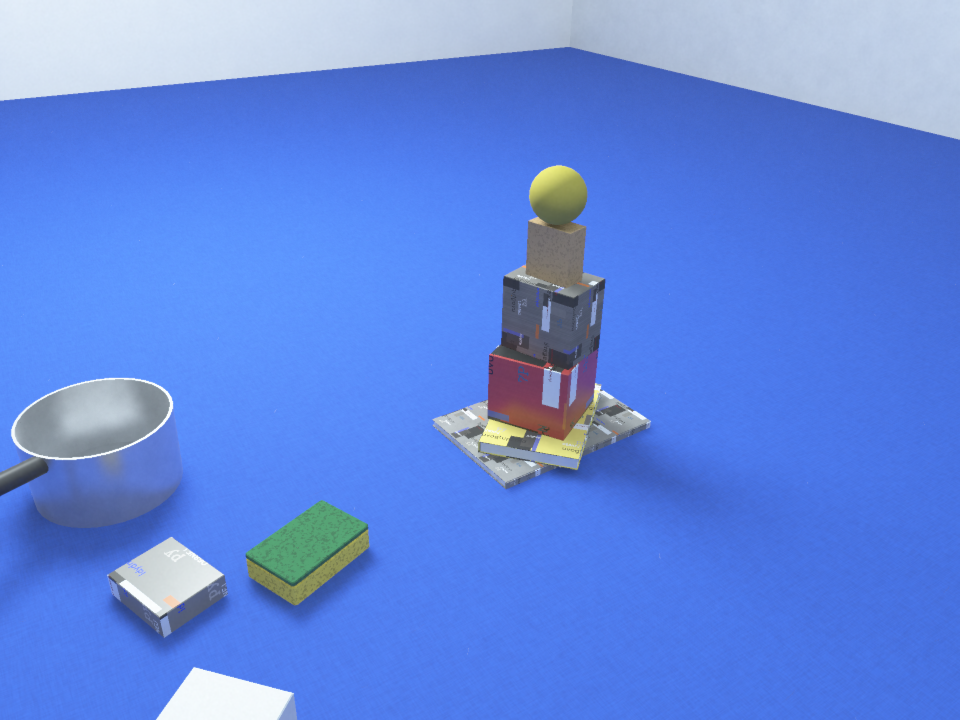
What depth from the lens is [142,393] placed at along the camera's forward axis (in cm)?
103.8

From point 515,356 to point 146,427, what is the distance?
0.473m

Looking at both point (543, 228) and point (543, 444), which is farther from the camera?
point (543, 444)

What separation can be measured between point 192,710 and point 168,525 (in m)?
0.473

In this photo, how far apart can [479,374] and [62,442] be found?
22.01 inches

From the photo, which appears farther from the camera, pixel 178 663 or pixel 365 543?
pixel 365 543

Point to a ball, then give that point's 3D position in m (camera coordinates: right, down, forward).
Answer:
[558, 195], at (0.087, -0.182, 0.935)

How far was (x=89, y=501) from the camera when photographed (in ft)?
3.014

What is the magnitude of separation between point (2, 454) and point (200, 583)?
15.98 inches

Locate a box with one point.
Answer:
(167, 586)

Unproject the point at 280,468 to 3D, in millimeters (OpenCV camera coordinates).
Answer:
(-246, 134, 1038)

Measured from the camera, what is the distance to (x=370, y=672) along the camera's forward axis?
0.771 metres

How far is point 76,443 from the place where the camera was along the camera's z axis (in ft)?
3.430

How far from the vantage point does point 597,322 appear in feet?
3.408

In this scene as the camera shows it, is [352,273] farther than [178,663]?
Yes

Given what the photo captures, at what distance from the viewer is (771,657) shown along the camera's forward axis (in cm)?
79.5

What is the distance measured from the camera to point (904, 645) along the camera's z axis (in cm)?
81.0

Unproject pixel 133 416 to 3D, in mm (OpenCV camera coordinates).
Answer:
(-434, 71, 1058)

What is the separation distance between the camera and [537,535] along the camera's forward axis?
93.9cm
